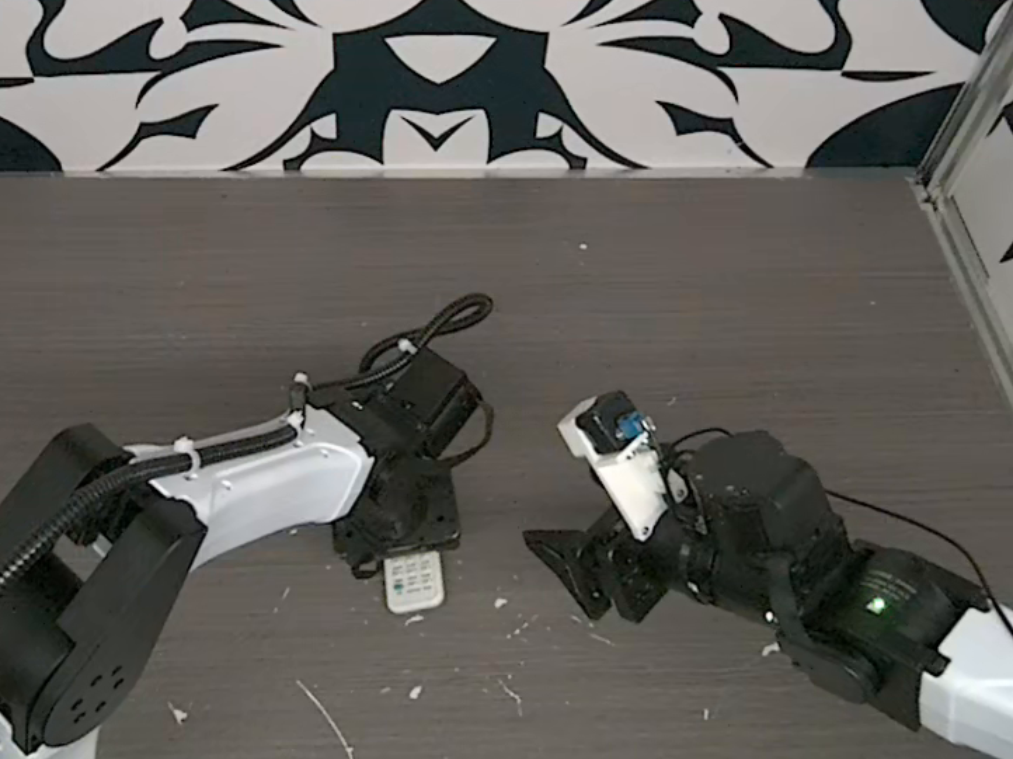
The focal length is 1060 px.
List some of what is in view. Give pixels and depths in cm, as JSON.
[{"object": "white remote control", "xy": [414, 587], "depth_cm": 89.7}]
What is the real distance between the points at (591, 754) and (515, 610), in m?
0.125
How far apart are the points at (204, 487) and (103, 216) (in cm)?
78.0
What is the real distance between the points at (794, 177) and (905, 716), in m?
0.813
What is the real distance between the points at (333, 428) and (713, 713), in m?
0.425
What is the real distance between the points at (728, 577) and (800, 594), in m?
0.056
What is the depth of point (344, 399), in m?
0.710
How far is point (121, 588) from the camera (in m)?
0.492
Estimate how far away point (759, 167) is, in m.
1.274
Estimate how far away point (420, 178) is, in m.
1.247
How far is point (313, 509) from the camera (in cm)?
64.9
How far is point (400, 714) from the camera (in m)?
0.857
